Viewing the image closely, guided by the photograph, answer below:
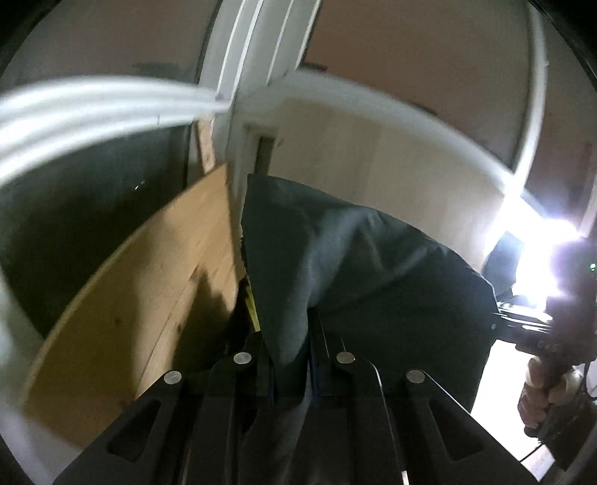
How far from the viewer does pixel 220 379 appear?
6.7cm

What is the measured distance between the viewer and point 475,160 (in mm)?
356

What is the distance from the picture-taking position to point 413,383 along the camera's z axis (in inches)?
2.32

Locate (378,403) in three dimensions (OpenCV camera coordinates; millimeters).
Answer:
(24, 44, 53)

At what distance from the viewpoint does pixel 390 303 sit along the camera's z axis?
0.519ft

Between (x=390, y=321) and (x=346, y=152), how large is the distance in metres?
0.297

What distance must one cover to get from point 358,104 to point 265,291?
371 millimetres

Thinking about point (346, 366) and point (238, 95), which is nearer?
point (346, 366)

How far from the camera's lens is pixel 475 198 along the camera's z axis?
0.379 metres

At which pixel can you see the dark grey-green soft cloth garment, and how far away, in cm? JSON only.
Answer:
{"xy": [358, 269], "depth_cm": 15.8}

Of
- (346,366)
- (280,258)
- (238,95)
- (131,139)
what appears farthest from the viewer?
(238,95)

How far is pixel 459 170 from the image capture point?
35.8cm

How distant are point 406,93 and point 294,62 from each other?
240 millimetres

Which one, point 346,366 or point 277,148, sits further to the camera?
point 277,148

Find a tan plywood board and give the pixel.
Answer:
[149,299]

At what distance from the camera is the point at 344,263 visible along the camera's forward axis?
154 mm

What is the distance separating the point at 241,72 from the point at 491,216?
0.612 m

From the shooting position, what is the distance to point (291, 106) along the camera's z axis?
0.328 m

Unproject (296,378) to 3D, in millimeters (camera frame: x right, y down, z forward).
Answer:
(0, 52, 83)
